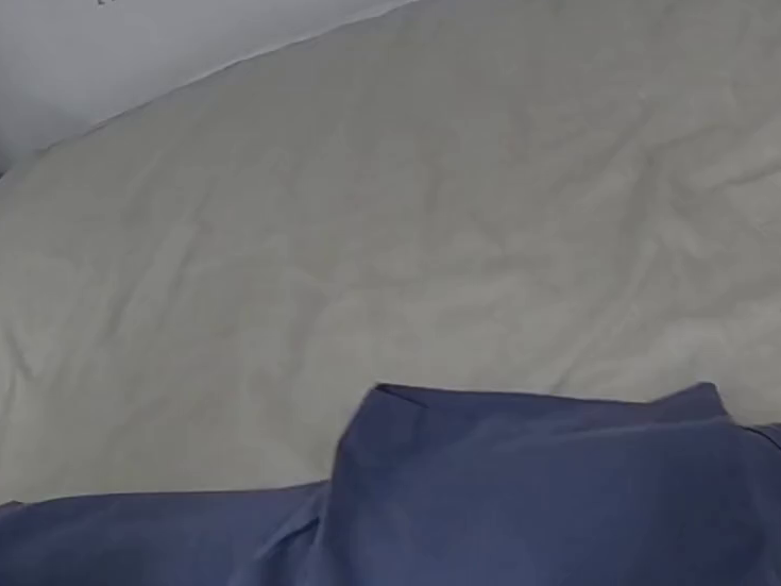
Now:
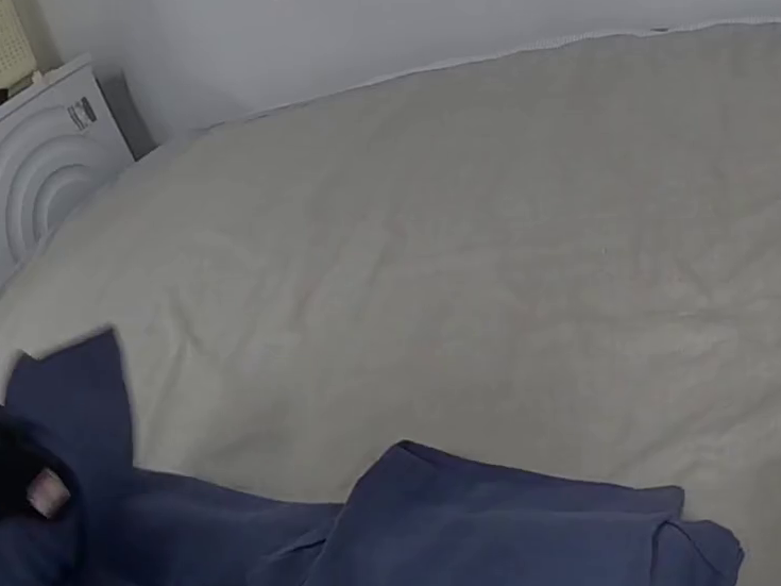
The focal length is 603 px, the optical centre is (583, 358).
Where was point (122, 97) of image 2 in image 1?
out of view
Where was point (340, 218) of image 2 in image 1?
[154, 221]
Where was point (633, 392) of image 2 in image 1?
[420, 356]
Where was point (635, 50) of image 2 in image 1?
[455, 8]
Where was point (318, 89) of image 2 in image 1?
[151, 92]
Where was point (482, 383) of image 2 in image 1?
[274, 369]
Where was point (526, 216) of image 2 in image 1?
[325, 189]
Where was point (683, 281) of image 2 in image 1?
[475, 232]
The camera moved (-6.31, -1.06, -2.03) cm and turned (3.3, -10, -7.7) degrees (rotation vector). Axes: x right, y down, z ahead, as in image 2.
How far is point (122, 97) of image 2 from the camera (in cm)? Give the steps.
In image 1: out of view, so can't triangulate
Estimated depth: about 130.4 cm
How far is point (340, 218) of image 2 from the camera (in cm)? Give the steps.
In image 1: (154, 221)
Lens distortion: too large to triangulate
Estimated depth: about 60.6 cm
